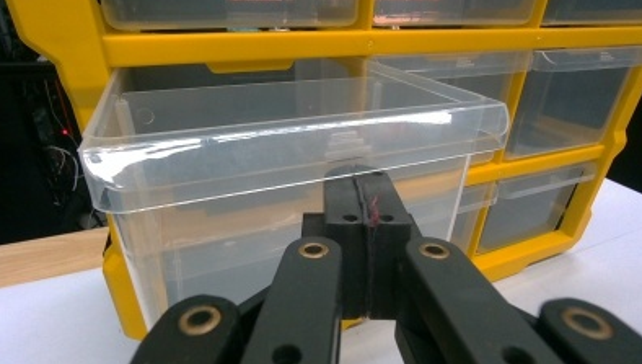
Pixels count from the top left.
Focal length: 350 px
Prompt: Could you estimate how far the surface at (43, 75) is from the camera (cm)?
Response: Roughly 84.1 centimetres

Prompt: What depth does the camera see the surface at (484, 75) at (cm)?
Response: Roughly 22.8 centimetres

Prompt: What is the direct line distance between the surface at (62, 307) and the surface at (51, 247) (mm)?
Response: Roughly 126 millimetres

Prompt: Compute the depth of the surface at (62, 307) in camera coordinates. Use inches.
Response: Roughly 11.3 inches

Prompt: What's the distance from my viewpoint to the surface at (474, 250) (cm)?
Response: Roughly 31.3 centimetres

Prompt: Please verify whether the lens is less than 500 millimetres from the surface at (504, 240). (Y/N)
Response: Y

